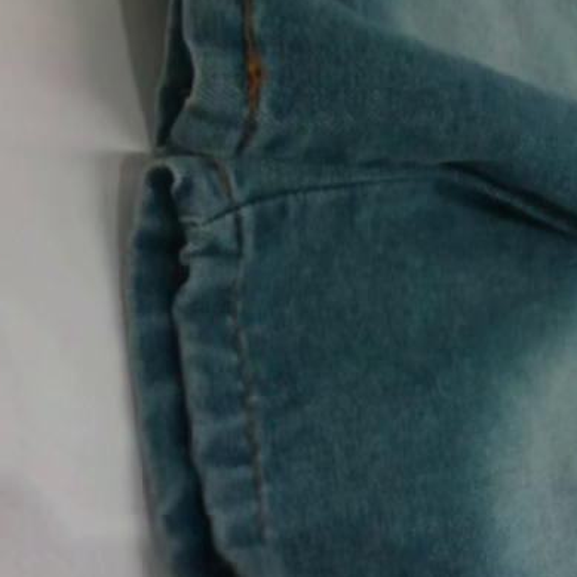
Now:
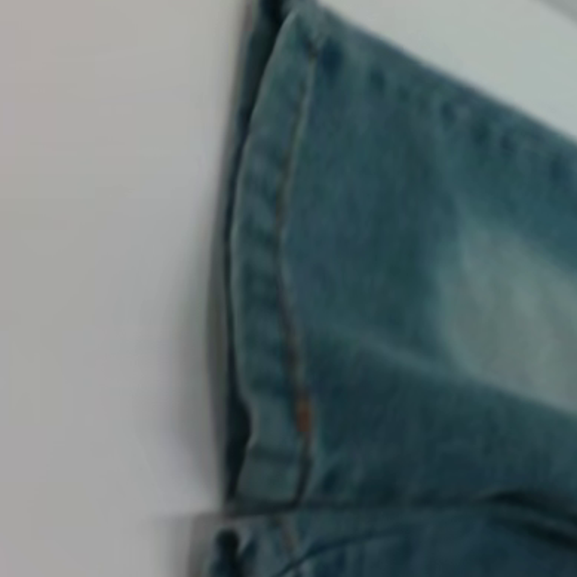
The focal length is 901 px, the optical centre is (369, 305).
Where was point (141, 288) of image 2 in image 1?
out of view
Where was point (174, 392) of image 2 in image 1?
[95, 20]
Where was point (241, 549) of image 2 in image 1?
[175, 186]
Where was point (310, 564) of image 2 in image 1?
[250, 210]
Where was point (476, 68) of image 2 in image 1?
out of view
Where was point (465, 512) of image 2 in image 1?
[414, 179]
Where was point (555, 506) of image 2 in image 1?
[507, 178]
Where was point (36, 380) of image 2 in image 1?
out of view
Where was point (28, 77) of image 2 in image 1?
out of view
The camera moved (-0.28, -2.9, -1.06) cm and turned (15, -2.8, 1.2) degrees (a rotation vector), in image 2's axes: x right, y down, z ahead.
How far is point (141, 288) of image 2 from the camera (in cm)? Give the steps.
In image 1: out of view, so can't triangulate
Depth by eye: about 23.1 cm
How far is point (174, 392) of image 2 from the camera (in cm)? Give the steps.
In image 1: (95, 20)
Lens distortion: small
Without the rotation = (95, 20) rotated by (-15, 2.8, -1.2) degrees = (151, 272)
Shift in y = 272 - 392 = -120 px
Pixels from centre = 272 - 305 = -33 px
Depth = (focal length * move down - pixels from centre * move ahead) / shift = (901 * (-2.9) - (-33) * (-1.06)) / (-120) = (-2612.9 - 34.98) / (-120) = -2647.88 / (-120) = 22.1 cm
